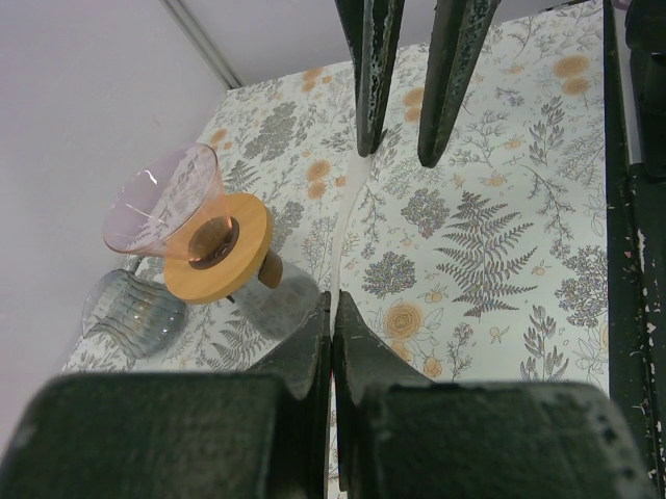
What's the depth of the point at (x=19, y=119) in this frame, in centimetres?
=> About 58.2 cm.
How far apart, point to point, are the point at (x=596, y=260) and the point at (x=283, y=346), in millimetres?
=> Straight line: 366 mm.
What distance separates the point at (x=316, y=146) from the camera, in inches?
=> Approximately 25.4 in.
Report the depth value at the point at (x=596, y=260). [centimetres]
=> 36.6 cm, roughly.
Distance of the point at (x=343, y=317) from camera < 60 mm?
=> Nope.
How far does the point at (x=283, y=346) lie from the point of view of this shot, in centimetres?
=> I'd say 9.6 cm.
